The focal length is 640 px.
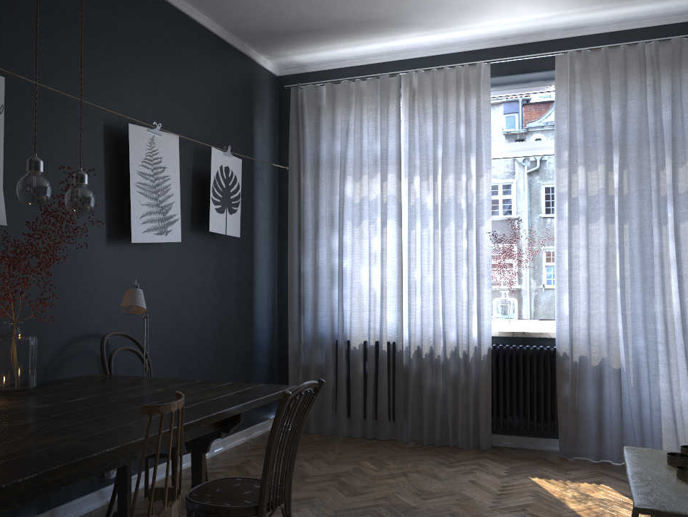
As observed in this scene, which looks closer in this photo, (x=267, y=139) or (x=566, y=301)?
(x=566, y=301)

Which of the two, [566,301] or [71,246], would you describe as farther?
[566,301]

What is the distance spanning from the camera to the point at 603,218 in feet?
14.2

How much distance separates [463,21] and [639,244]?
1931 mm

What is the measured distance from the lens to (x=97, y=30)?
3444 mm

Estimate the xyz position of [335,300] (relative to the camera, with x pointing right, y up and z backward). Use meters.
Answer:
(-0.07, -0.33, -5.04)

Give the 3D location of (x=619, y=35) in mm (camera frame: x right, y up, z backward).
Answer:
(1926, 1553, -4519)

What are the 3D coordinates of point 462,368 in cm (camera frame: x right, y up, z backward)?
(85, -79, -460)

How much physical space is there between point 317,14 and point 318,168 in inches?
47.6

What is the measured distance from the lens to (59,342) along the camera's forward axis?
3.15m

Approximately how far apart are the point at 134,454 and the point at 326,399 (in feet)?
9.56

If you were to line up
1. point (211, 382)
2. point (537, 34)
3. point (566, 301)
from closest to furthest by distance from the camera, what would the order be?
point (211, 382), point (566, 301), point (537, 34)

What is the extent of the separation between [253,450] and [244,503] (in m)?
2.35

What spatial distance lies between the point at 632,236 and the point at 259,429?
10.0 ft

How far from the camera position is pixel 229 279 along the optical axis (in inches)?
184

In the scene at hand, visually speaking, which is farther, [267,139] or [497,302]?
[267,139]

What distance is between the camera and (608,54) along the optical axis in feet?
14.3

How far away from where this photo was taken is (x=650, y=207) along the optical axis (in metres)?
4.19

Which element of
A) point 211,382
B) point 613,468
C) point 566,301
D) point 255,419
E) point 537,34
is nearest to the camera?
point 211,382

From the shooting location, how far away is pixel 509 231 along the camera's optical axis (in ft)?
16.2

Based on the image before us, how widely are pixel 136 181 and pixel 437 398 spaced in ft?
8.44

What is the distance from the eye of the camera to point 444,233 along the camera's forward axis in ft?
15.3

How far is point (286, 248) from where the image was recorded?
17.6ft
